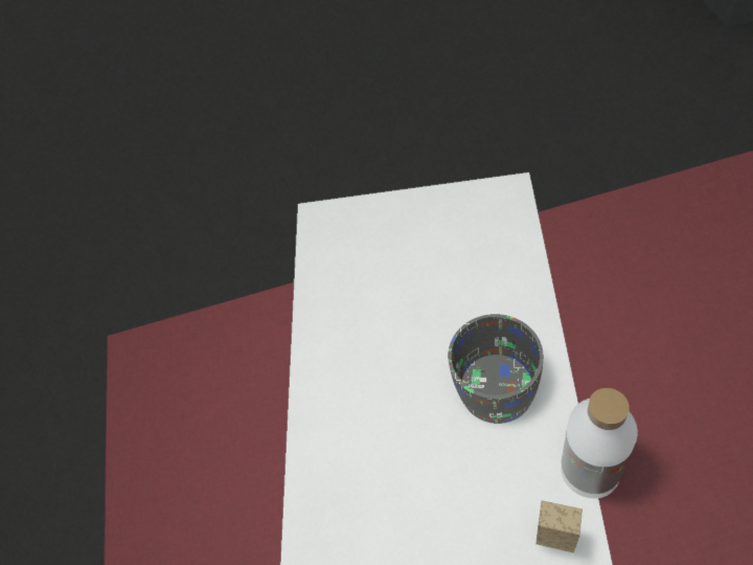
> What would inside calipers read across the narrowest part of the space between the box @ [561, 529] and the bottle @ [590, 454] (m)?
0.031
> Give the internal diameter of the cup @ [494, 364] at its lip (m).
0.084
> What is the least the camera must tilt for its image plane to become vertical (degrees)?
55
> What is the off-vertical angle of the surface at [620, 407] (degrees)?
90
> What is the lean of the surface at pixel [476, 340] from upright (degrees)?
4
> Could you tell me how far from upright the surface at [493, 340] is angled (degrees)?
6
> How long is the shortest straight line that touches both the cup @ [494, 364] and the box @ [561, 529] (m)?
0.094
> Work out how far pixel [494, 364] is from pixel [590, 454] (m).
0.185
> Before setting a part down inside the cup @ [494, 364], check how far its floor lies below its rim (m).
0.072
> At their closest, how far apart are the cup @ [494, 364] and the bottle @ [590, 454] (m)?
0.048
